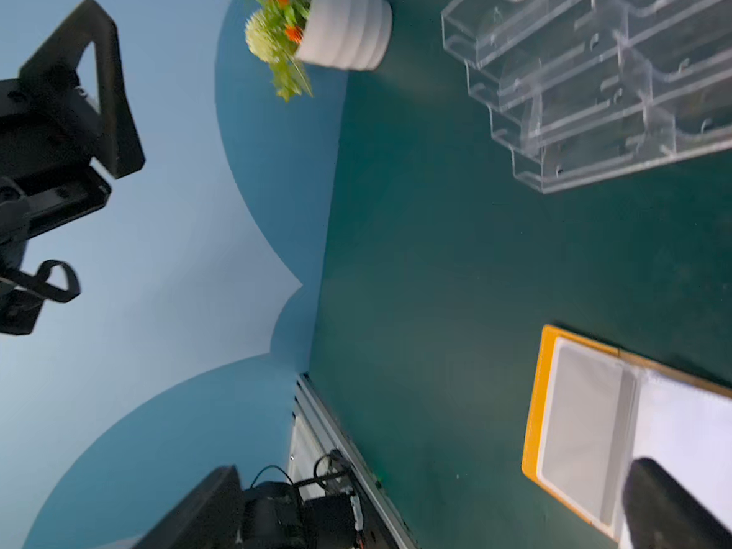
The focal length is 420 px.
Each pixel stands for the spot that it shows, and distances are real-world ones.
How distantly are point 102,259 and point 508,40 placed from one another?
0.65 metres

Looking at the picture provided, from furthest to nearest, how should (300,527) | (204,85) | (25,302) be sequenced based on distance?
(204,85) > (300,527) > (25,302)

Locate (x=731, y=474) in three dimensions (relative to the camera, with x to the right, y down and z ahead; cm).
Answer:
(17.5, 9.0, 18.6)

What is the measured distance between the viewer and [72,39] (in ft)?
0.66

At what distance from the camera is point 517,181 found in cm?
33.4

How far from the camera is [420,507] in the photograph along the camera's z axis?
0.45 m

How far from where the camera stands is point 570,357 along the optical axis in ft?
0.90

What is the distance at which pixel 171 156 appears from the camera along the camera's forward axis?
0.69 m

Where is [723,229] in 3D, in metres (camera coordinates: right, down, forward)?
(0.187, -0.022, 0.196)

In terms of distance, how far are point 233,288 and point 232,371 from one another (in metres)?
0.14

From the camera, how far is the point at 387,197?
55.4 cm

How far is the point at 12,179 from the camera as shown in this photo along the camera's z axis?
0.708 ft

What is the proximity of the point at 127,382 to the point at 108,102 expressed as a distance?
2.046 feet

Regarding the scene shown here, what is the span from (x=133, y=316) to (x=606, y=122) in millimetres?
708

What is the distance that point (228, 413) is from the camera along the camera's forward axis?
0.80 meters

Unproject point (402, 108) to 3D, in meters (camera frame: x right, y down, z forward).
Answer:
(0.049, -0.201, 0.527)

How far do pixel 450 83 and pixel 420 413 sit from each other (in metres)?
0.33

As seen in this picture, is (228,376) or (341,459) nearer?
(341,459)

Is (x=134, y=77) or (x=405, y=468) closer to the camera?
(x=405, y=468)

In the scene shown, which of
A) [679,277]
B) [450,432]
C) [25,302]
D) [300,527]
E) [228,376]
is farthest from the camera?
[228,376]

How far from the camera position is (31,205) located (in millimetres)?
217

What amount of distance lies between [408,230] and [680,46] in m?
0.34

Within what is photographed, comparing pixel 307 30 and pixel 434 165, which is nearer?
pixel 434 165
